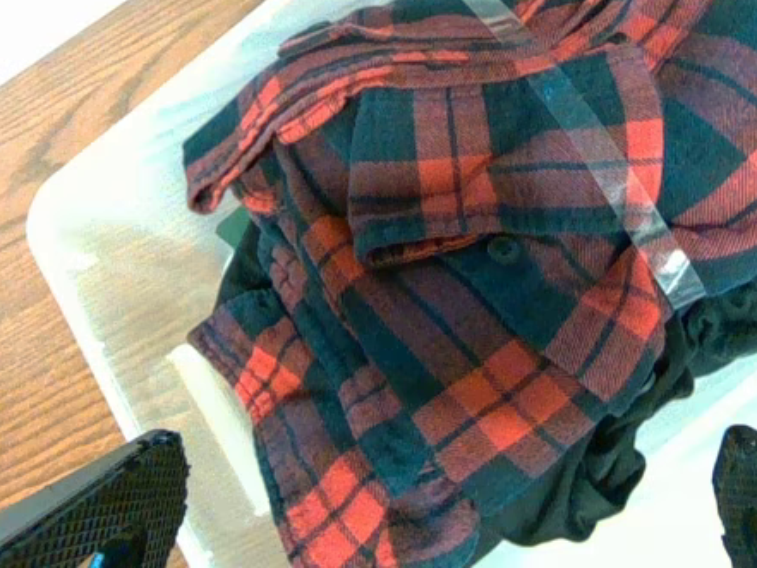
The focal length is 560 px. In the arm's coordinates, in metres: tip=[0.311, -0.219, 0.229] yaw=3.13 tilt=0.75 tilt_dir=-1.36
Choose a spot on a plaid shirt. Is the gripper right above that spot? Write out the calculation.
Plaid shirt: pixel (440, 337)
Where the gripper would land: (486, 438)
Gap right in the image ≈ -0.014 m
Gap up in the image ≈ 0.032 m
Image right, in the arm's axes = (cos(yaw), sin(yaw)) = (cos(3.13), sin(3.13)) = (-1.000, 0.012)
Image up, in the arm's axes = (-sin(yaw), cos(yaw)) = (-0.012, -1.000)
Move = gap right · image right + gap up · image up = -0.014 · (-1.000, 0.012) + 0.032 · (-0.012, -1.000) = (0.014, -0.032) m
Target = tip + move = (0.311, -0.219) + (0.014, -0.032) = (0.325, -0.251) m
Distance to move = √(0.014² + (-0.032)²) = 0.035 m
Lined up (within 0.02 m)? 0.035 ≥ 0.02, so no
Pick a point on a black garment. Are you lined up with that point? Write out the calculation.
Black garment: pixel (726, 325)
Where the gripper would land: (486, 438)
Gap right in the image ≈ 0.087 m
Gap up in the image ≈ 0.040 m
Image right, in the arm's axes = (cos(yaw), sin(yaw)) = (cos(3.13), sin(3.13)) = (-1.000, 0.012)
Image up, in the arm's axes = (-sin(yaw), cos(yaw)) = (-0.012, -1.000)
Move = gap right · image right + gap up · image up = 0.087 · (-1.000, 0.012) + 0.040 · (-0.012, -1.000) = (-0.087, -0.039) m
Target = tip + move = (0.311, -0.219) + (-0.087, -0.039) = (0.224, -0.258) m
Distance to move = √((-0.087)² + (-0.039)²) = 0.095 m
Lined up (within 0.02 m)? 0.095 ≥ 0.02, so no
